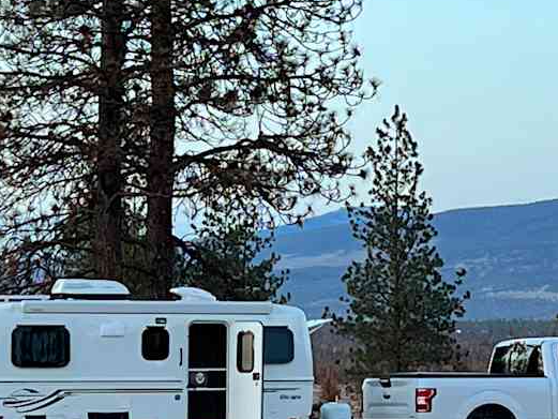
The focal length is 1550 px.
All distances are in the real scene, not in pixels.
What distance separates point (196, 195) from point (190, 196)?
0.33 feet

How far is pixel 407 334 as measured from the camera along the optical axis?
33969mm

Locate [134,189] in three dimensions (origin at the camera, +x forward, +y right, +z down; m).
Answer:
(22.01, -2.02, -0.29)

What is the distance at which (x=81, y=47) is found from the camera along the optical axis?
854 inches

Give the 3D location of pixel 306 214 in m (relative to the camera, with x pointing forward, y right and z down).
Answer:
(22.92, 0.41, 0.08)

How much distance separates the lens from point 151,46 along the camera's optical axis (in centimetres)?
2167

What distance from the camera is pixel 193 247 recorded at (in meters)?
23.8

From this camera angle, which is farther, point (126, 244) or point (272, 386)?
point (126, 244)

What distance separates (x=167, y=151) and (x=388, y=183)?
13.5 m

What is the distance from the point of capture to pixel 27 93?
21.4m

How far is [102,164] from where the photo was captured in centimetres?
2177

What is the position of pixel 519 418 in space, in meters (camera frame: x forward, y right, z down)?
(20.04, 3.13, 2.71)

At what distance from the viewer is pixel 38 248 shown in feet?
73.2

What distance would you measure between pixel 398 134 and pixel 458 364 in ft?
17.5

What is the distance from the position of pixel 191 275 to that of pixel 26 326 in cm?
991

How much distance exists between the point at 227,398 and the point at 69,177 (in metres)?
4.27

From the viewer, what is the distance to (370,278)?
113ft

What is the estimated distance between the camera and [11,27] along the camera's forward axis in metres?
21.6

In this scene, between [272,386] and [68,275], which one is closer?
[272,386]

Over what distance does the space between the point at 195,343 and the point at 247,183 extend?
10.2 feet

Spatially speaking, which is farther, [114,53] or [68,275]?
[68,275]
